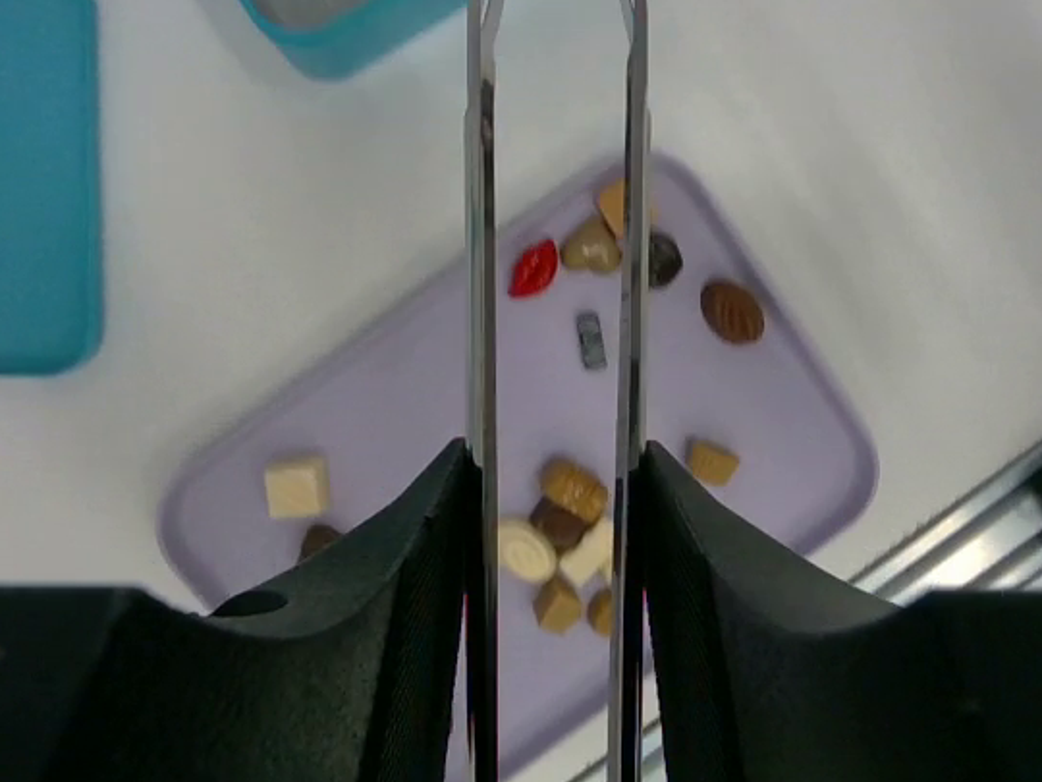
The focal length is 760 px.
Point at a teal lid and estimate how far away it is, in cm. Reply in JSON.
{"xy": [26, 213], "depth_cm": 33.6}
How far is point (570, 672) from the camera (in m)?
0.387
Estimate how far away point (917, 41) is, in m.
0.373
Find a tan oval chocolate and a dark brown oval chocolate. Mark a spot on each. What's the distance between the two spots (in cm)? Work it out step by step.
Tan oval chocolate: pixel (589, 248), depth ≈ 35.4 cm
Dark brown oval chocolate: pixel (734, 315), depth ≈ 36.4 cm
Gap in the image plane ≈ 7.6 cm
Depth gap = 36.4 - 35.4 = 1.0 cm
Distance = √(gap in the image plane² + depth gap²) = √(7.6² + 1.0²) = 7.7 cm
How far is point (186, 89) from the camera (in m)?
0.338
